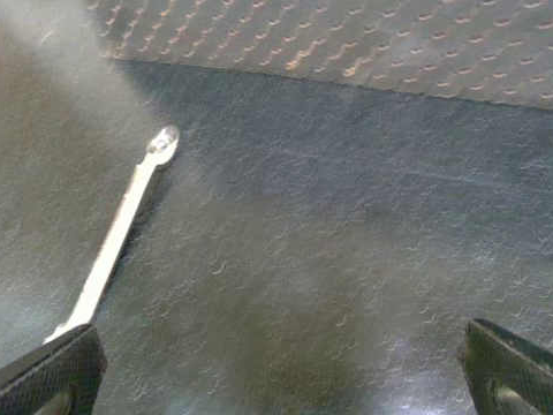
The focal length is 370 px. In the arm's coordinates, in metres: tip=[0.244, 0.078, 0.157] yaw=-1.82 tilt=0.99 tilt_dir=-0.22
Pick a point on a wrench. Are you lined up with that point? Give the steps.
Wrench: at (126, 231)
Where the gripper would land if lowered vertically: (297, 391)
Error right in the picture ≈ -0.132 m
Error up in the picture ≈ 0.107 m
Picture right, in the arm's axes = (cos(yaw), sin(yaw)) = (cos(-1.82), sin(-1.82)) = (-0.247, -0.969)
Picture up, in the arm's axes = (-sin(yaw), cos(yaw)) = (0.969, -0.247)
Move = error right × picture right + error up × picture up = -0.132 × (-0.247, -0.969) + 0.107 × (0.969, -0.247) = (0.136, 0.101) m
Goal = tip + move = (0.244, 0.078) + (0.136, 0.101) = (0.380, 0.179) m
Length of the move = √(0.136² + 0.101²) = 0.169 m
Lined up (within 0.02 m)? 0.169 ≥ 0.02, so no
